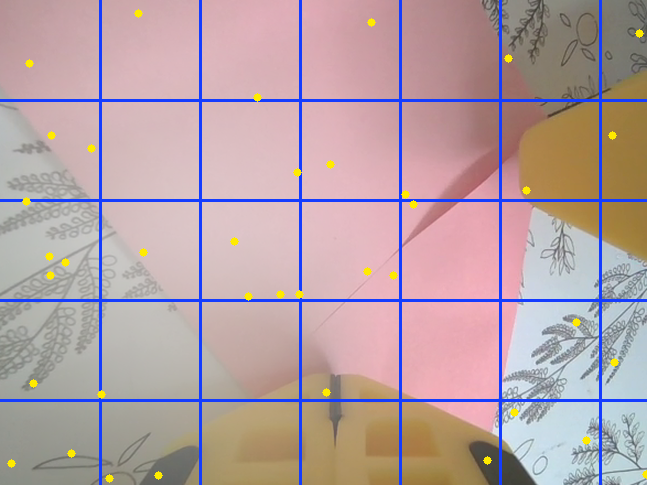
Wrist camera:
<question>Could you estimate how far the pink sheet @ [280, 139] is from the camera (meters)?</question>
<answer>0.085m or so.</answer>
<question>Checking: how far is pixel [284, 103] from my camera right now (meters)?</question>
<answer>0.085m.</answer>
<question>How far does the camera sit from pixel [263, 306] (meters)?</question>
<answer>0.087m or so.</answer>
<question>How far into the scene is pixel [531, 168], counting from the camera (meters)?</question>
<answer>Close to 0.085m.</answer>
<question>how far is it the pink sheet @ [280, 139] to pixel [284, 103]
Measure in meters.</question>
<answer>It's about 0.007m.</answer>
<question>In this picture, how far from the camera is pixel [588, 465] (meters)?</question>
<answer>The camera is 0.141m from pixel [588, 465].</answer>
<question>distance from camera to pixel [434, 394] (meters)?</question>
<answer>0.108m.</answer>
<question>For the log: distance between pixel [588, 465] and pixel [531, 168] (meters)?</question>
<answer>~0.115m</answer>
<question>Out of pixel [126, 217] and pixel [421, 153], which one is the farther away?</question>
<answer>Pixel [421, 153], I'd say.</answer>
